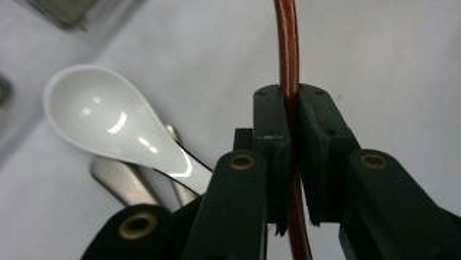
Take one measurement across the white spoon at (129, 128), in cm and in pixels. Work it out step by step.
Actual size ≈ 3.5 cm
Opposite edges: (118, 158), (142, 95)
Size in the image = √((142 - 118)² + (158 - 95)²) = 67 px
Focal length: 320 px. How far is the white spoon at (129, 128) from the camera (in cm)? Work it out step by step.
Distance from the camera = focal length · actual size / size in the image = 320 · 3.5 / 67 = 16.7 cm
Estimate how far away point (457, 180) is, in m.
0.18
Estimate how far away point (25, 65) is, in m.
0.18
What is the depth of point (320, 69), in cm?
19.7
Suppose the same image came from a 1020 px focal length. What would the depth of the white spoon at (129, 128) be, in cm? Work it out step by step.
Distance from the camera = focal length · actual size / size in the image = 1020 · 3.5 / 67 = 53.3 cm
